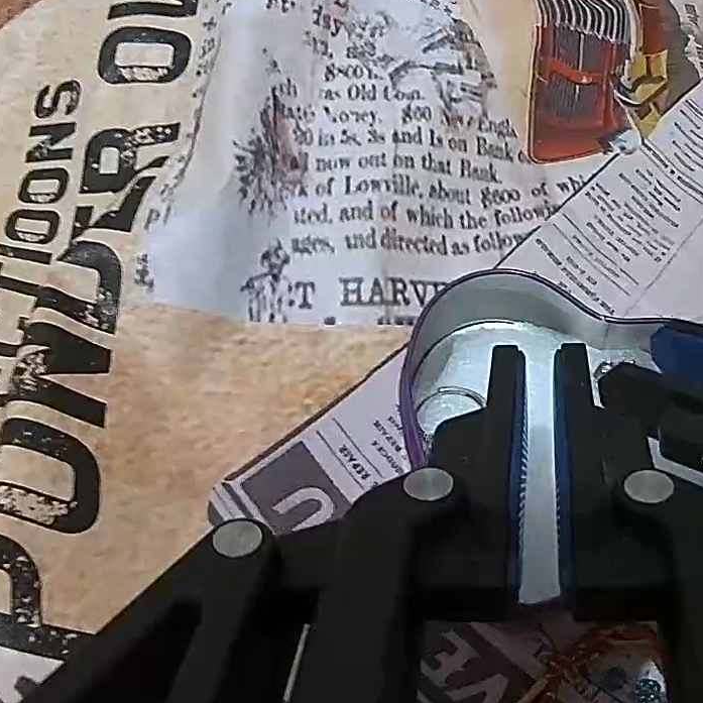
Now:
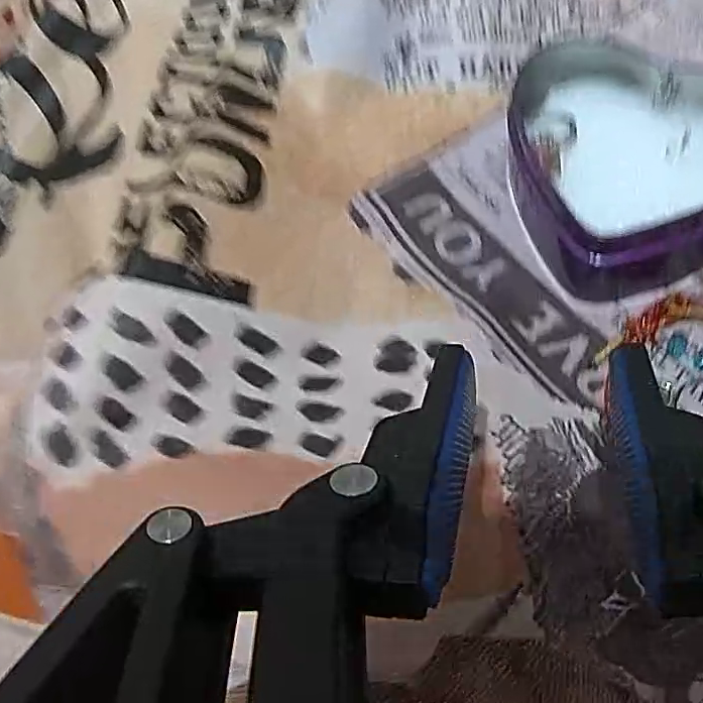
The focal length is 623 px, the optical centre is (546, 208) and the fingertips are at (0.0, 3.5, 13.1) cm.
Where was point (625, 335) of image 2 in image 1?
[551, 673]
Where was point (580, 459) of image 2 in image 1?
out of view
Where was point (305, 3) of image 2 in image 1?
[147, 199]
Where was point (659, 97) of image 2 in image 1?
[590, 338]
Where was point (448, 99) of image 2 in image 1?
[326, 340]
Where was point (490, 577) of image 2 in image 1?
out of view
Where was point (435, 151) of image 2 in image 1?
[310, 417]
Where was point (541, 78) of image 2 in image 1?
[444, 323]
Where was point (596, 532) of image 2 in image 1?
out of view
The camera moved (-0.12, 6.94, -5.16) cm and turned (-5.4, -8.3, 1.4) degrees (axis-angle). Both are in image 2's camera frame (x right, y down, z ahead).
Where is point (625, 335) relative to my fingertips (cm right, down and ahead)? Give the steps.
Same point in image 1: (551, 673)
Lens distortion: too large to triangulate
Depth: about 19.2 cm
Right of the camera = (x - centre x) * depth / focal length = (625 - 546) * 19.2 / 623 = 2.4 cm
Down from the camera = (y - centre y) * depth / focal length = (335 - 208) * 19.2 / 623 = 3.9 cm
Offset = (right, down, depth) - fingertips = (2.4, 3.9, 19.2) - (0.0, 3.5, 13.1) = (2.4, 0.4, 6.1) cm
Would the fingertips close on that exact spot? no
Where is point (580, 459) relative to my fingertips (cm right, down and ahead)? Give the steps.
Same point in image 1: out of view, so can't triangulate
Depth: about 15.4 cm
Right of the camera: about 0.9 cm
Down from the camera: about 6.6 cm
Offset = (right, down, depth) - fingertips = (0.9, 6.6, 15.4) - (0.0, 3.5, 13.1) = (0.9, 3.1, 2.3) cm
Would the fingertips close on that exact spot? no
